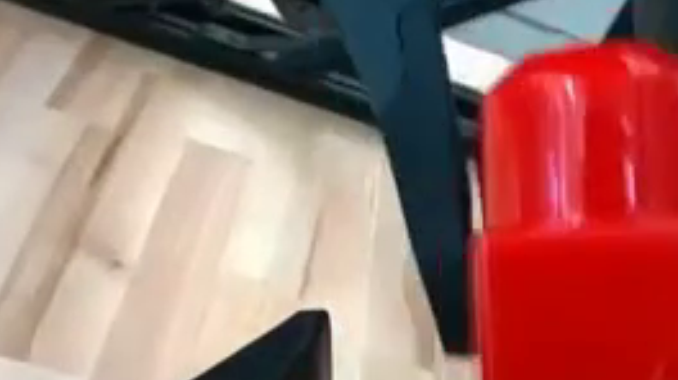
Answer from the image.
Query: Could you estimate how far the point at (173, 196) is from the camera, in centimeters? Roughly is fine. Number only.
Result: 52
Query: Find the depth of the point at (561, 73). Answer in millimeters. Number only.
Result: 88
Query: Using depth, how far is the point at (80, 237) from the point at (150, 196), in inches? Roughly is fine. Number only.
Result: 2
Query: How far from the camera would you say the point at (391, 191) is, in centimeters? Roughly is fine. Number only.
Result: 59
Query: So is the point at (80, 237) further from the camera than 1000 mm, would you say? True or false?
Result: False
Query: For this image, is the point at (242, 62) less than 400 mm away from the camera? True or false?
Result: False
